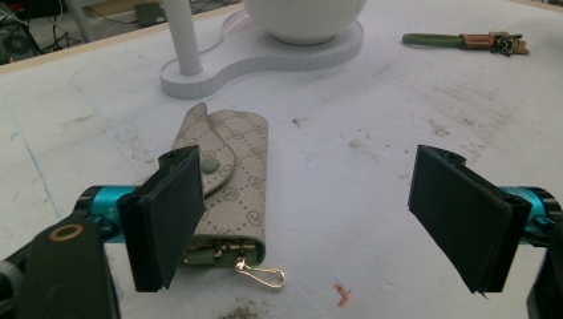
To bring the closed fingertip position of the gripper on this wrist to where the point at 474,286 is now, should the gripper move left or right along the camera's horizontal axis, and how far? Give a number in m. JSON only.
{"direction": "right", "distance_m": 0.040}

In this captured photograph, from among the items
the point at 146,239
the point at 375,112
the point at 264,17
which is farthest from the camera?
the point at 264,17

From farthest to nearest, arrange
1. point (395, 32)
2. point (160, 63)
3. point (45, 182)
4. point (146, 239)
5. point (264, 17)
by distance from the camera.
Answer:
point (395, 32)
point (160, 63)
point (264, 17)
point (45, 182)
point (146, 239)

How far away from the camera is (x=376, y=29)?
0.39 metres

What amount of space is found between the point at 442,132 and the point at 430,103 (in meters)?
0.04

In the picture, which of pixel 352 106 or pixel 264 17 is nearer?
pixel 352 106

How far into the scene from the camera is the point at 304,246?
158 millimetres

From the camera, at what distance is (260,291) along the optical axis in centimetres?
14.0

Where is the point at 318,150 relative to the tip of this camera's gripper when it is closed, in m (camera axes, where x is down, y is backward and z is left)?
(-0.012, -0.100, -0.017)

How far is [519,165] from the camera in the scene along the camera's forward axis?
20.7 centimetres

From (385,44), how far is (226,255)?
0.33 meters

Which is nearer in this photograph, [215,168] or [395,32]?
[215,168]

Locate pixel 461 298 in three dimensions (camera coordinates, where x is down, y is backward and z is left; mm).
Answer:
(68, -140, -89)

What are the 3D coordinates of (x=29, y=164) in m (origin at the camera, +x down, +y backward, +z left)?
(0.004, -0.197, 0.173)

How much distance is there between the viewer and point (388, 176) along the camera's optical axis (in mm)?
196

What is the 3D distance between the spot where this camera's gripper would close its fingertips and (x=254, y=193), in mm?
52

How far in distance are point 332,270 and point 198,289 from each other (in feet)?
0.22

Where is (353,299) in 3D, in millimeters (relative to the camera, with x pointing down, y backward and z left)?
(68, -138, -36)

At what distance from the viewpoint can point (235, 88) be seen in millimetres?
274

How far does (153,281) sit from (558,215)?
4.06 inches

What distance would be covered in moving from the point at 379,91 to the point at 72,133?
0.877 ft

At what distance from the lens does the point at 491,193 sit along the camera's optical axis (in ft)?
0.23

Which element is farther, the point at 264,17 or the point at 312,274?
the point at 264,17

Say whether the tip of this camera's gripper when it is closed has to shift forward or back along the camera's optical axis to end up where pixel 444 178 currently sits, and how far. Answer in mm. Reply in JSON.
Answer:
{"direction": "back", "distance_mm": 26}

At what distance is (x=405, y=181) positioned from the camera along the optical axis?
193mm

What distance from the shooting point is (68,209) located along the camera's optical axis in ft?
0.56

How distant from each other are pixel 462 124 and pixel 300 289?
20.0 centimetres
